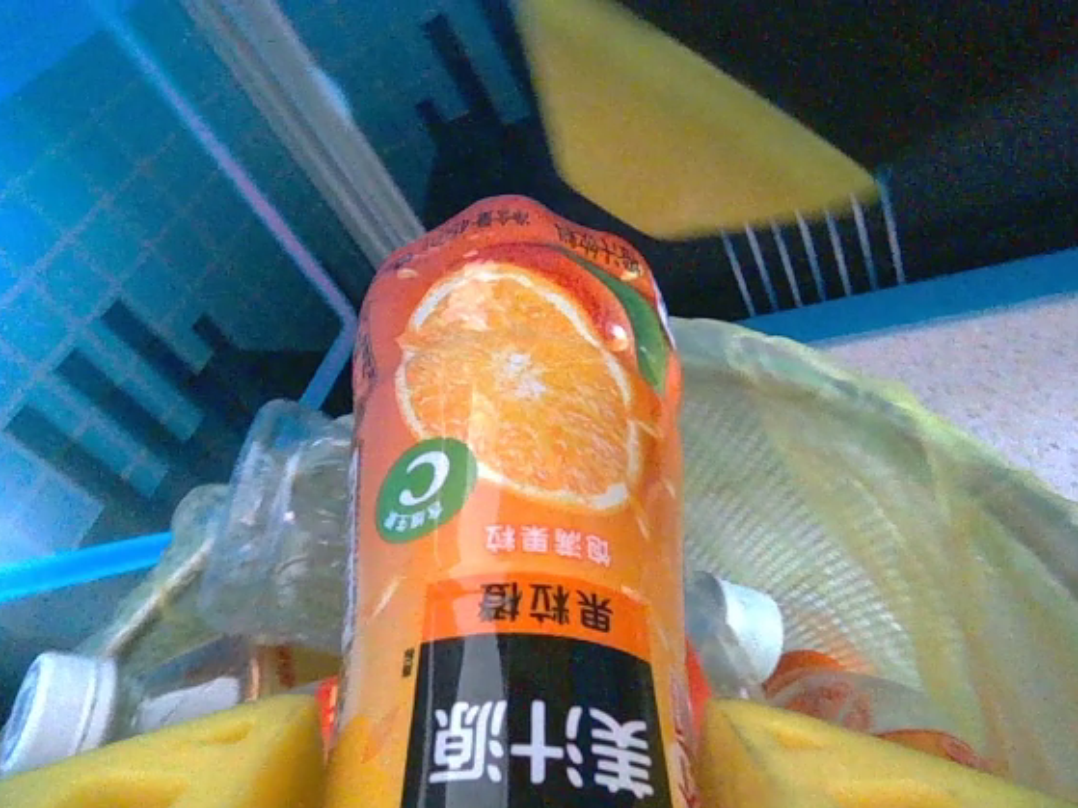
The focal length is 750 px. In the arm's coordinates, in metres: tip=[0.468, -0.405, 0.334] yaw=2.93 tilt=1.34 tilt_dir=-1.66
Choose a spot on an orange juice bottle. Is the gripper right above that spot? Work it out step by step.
Orange juice bottle: pixel (510, 770)
Going straight down, the gripper lands at: (509, 737)
Error right in the picture ≈ 0.008 m
Error up in the picture ≈ -0.013 m
Picture right, in the arm's axes = (cos(yaw), sin(yaw)) = (cos(2.93), sin(2.93)) = (-0.978, 0.210)
Picture up, in the arm's axes = (-sin(yaw), cos(yaw)) = (-0.210, -0.978)
Move = error right × picture right + error up × picture up = 0.008 × (-0.978, 0.210) + (-0.013) × (-0.210, -0.978) = (-0.005, 0.014) m
New position = tip + move = (0.468, -0.405) + (-0.005, 0.014) = (0.463, -0.391) m
Length of the move = √((-0.005)² + 0.014²) = 0.015 m
Lined up (within 0.02 m)? 0.015 < 0.02, so yes
